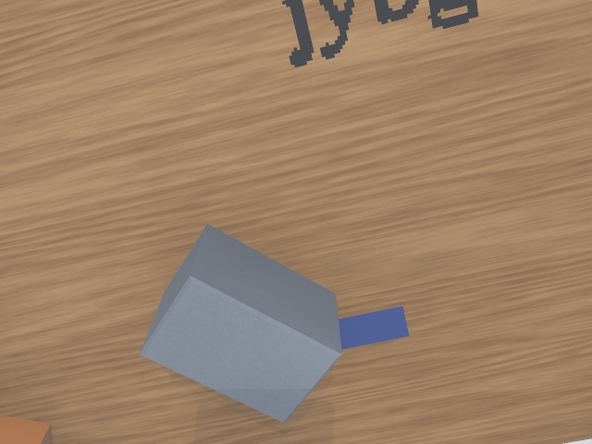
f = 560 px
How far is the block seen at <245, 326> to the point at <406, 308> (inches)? 2.1
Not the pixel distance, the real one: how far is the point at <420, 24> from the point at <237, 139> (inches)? 2.0
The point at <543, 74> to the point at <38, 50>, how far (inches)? 4.6
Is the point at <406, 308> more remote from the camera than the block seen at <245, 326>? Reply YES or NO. YES.
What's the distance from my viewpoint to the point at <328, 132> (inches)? 5.4
